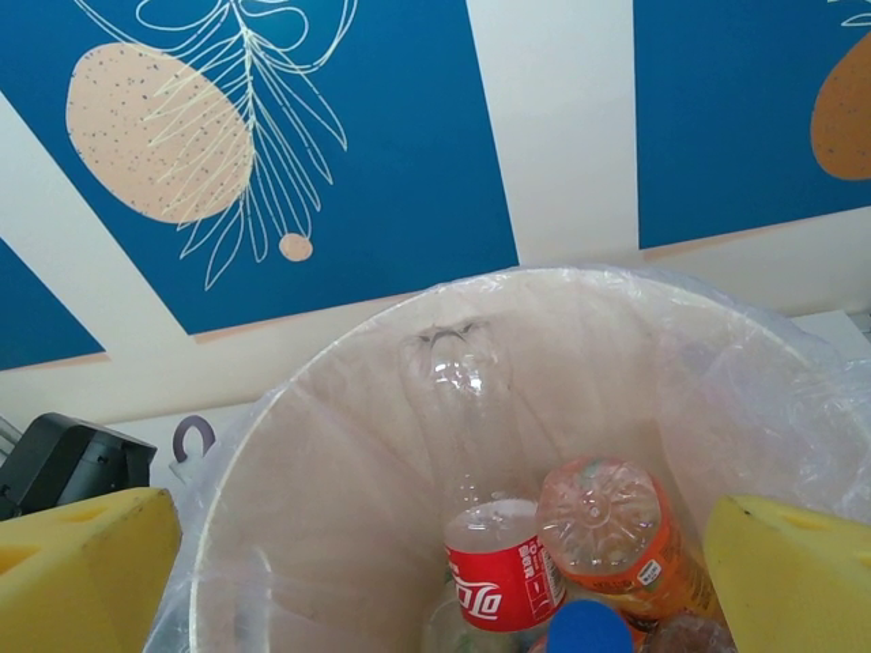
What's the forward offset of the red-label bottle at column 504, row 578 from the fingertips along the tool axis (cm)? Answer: 12.1cm.
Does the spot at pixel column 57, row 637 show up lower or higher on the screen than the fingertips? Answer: Lower.
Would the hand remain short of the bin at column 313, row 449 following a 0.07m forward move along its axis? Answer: Yes.
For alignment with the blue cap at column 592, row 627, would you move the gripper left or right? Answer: Right.
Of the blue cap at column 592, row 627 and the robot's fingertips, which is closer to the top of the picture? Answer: The robot's fingertips.
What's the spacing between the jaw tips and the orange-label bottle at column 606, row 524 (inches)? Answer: 7.7in.
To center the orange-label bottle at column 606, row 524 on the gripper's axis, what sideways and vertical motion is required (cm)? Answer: Right: 8.2cm, down: 13.1cm.
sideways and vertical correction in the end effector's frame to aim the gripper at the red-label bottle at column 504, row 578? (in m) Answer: Right: 0.035m, down: 0.171m.
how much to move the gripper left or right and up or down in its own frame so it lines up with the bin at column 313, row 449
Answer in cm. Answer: Left: 6.6cm, down: 11.4cm.
